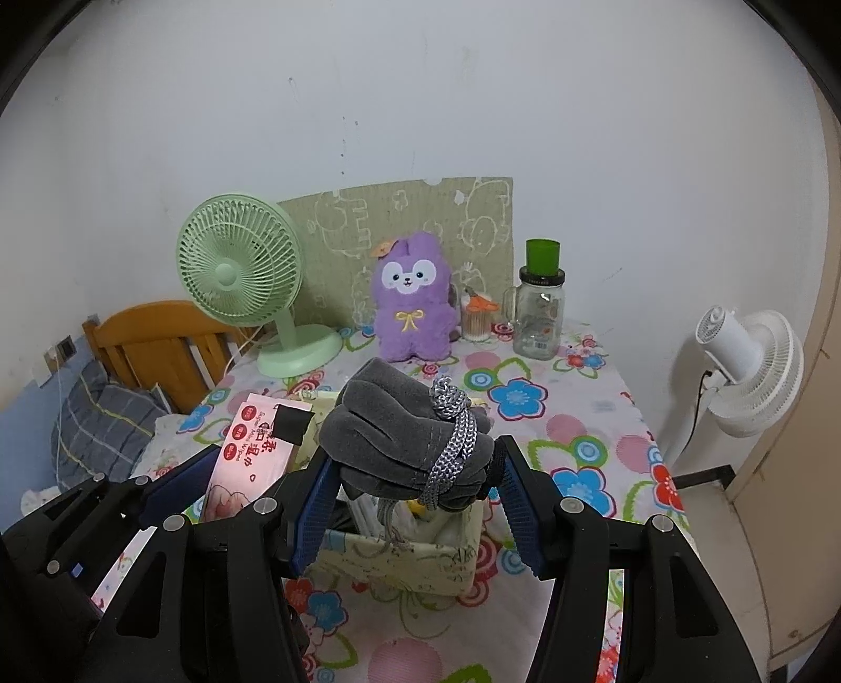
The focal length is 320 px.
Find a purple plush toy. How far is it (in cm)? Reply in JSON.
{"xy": [416, 321], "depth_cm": 50.4}
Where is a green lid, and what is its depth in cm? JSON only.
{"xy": [541, 252], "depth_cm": 41.9}
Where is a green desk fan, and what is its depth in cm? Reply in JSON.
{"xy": [237, 252], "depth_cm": 37.3}
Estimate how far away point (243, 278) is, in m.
0.393
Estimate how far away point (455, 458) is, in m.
0.091
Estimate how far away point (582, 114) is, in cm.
38.8
